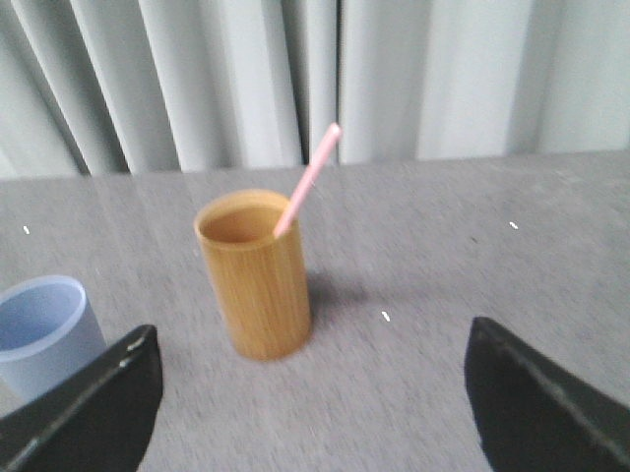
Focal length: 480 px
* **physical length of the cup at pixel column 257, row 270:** 14.9 cm
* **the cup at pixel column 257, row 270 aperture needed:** 7.5 cm
